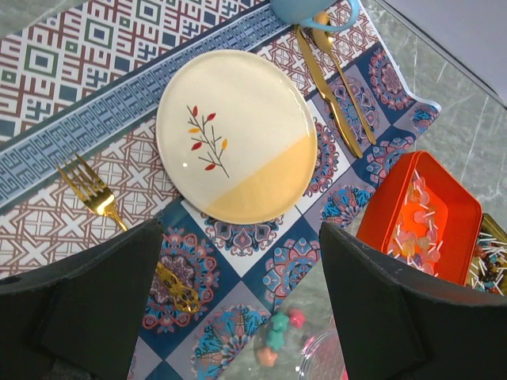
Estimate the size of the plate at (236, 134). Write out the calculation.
Actual size ≈ 20.6 cm
Opposite edges: (185, 65), (287, 210)
Size in the image = √((287 - 185)² + (210 - 65)²) = 177 px
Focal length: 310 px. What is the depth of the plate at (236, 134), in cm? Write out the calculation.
Depth = focal length × actual size / size in the image = 310 × 20.6 / 177 = 36.1 cm
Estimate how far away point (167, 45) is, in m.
0.346
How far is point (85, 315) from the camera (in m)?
0.083
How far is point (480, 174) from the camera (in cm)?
62.1
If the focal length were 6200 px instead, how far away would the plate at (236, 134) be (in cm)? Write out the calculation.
Depth = focal length × actual size / size in the image = 6200 × 20.6 / 177 = 721.6 cm
